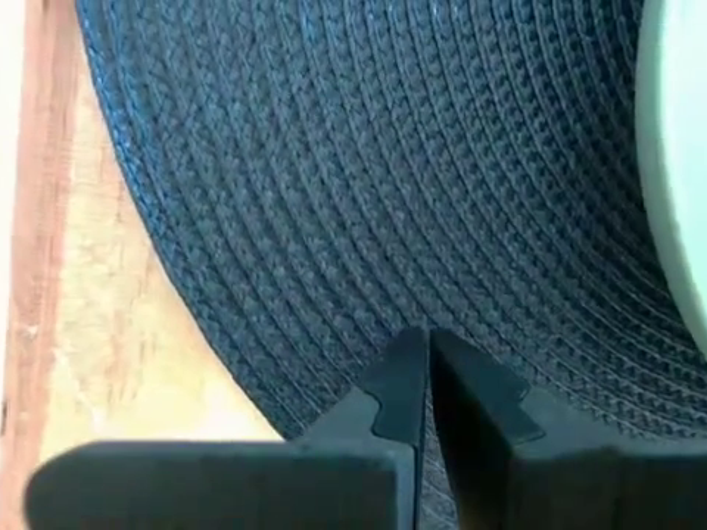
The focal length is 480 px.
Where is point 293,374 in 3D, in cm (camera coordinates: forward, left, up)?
(11.7, 1.4, -2.7)

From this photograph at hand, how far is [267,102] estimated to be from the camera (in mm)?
112

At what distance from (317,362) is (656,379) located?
9.0cm

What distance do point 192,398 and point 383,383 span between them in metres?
0.06

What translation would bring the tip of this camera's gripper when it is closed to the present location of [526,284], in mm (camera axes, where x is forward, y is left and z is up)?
(10, -25, 15)

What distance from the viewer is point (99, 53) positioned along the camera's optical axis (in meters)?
0.11

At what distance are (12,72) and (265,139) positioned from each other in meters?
0.06

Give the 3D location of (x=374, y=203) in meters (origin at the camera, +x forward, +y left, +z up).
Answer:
(0.115, -0.005, 0.015)

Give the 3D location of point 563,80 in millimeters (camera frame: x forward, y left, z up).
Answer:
(115, -52, 46)

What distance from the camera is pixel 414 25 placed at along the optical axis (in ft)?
0.37

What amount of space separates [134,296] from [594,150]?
118 mm

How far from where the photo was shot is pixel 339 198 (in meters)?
0.11

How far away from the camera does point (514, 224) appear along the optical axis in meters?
0.12

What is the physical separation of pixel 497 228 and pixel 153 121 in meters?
0.08

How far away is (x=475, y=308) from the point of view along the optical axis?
118 millimetres

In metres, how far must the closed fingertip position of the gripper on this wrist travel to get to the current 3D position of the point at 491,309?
0.02

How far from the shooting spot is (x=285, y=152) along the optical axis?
11.3 cm

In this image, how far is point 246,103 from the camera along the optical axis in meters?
0.11

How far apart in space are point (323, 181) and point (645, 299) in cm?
8.9

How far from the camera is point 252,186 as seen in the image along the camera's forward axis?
0.373 ft

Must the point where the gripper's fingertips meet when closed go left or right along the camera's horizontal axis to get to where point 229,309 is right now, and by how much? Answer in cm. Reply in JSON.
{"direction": "left", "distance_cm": 4.8}
